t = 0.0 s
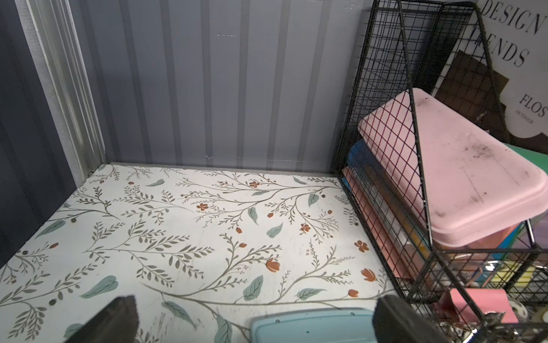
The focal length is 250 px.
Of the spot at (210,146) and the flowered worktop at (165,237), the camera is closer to the flowered worktop at (165,237).
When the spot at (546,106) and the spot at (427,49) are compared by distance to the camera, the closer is the spot at (546,106).
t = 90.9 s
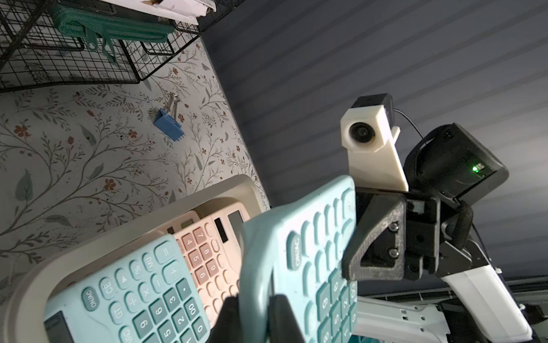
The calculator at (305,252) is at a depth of 11.7 cm.
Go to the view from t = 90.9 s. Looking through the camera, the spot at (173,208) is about 23.0 cm away.
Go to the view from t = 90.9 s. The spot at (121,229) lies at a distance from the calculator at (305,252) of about 14.0 cm.
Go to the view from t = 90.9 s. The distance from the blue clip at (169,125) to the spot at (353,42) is 47.5 cm.
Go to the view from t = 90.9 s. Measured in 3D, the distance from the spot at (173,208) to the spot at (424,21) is 64.3 cm.
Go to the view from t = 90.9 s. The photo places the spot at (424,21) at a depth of 57.6 cm.
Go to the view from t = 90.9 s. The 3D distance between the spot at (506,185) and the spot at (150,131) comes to 76.7 cm.
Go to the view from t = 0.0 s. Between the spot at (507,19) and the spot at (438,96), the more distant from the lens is the spot at (438,96).
